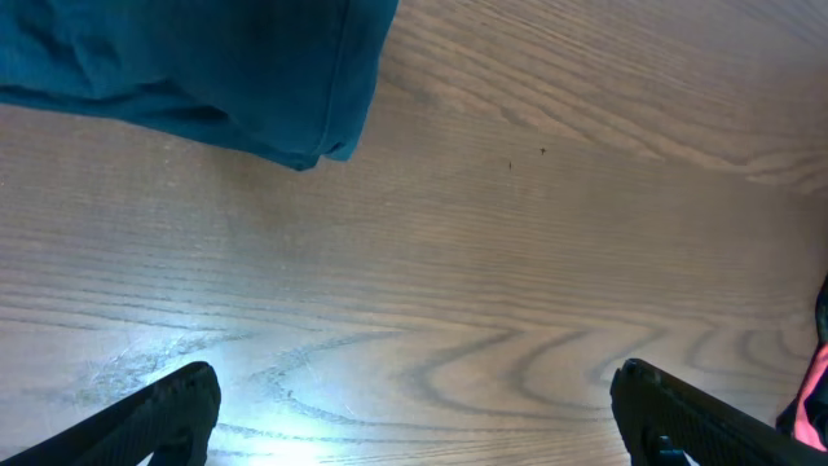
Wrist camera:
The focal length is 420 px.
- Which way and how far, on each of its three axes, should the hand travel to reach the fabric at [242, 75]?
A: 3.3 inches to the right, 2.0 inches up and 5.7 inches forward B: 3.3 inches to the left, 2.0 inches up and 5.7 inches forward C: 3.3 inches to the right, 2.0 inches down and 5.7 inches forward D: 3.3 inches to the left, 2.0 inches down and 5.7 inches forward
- B
